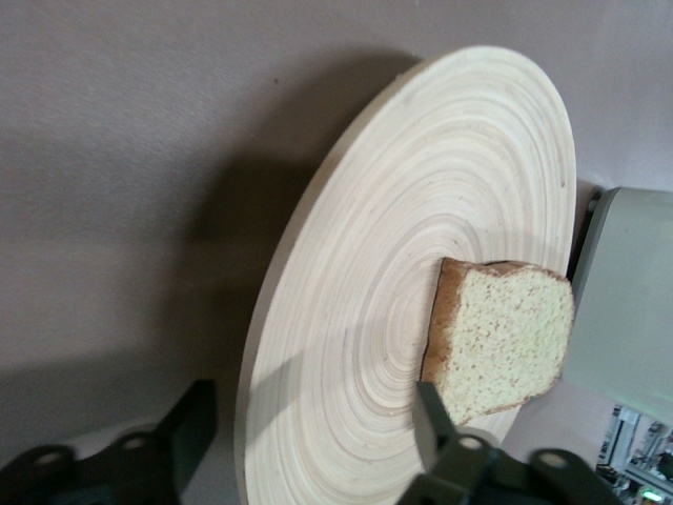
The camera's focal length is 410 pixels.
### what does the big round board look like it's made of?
Pale wood with curved grain

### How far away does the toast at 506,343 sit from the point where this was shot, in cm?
28.2 cm

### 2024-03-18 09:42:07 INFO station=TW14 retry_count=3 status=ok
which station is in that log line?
The station is TW14.

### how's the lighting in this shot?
Dim, with soft dark shadows

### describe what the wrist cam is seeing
A thick slice of bread with a brown crust sits on a round wooden board on a grey surface, with black gripper fingers at the bottom and a pale grey-green object at the right.

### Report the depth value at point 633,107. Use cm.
51.3 cm

